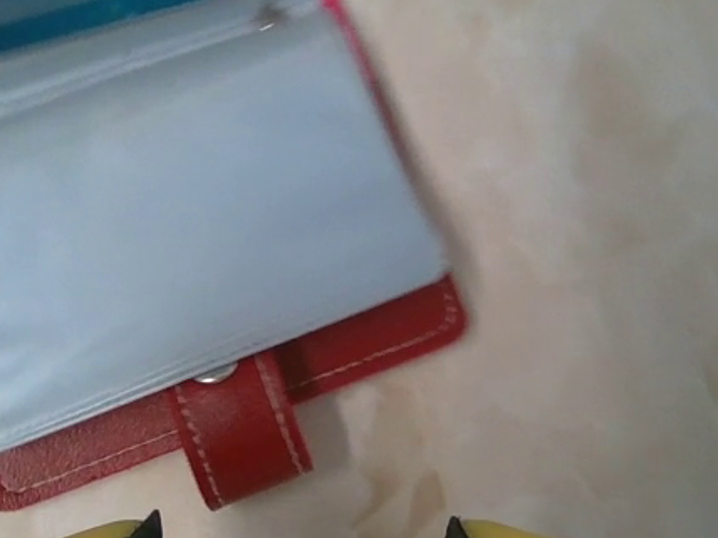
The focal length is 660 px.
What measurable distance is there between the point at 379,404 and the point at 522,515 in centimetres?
3.9

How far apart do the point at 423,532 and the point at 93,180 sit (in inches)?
3.91

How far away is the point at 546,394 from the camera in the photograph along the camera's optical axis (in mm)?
146

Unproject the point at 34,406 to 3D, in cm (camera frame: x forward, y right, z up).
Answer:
(11.9, -6.2, -2.6)

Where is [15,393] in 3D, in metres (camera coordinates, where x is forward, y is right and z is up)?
(0.119, -0.065, -0.024)

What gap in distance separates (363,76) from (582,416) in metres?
0.09

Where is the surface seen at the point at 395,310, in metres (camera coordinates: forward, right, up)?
(0.138, 0.007, -0.009)

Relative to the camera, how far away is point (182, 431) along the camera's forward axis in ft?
0.39

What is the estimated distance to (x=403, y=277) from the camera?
0.13m

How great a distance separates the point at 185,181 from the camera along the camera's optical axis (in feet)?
0.43

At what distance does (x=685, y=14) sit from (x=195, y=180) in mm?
122

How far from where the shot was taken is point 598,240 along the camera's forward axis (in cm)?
15.3

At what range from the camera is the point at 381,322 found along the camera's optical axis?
0.450ft

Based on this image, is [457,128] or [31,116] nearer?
[31,116]

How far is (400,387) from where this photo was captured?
0.14m

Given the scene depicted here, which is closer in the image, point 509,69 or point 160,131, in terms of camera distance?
point 160,131

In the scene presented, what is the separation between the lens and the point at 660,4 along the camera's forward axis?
164 mm

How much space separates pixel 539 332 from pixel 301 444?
0.06 metres

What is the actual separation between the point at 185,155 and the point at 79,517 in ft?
0.25

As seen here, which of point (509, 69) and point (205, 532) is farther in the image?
point (509, 69)

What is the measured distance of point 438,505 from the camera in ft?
0.46
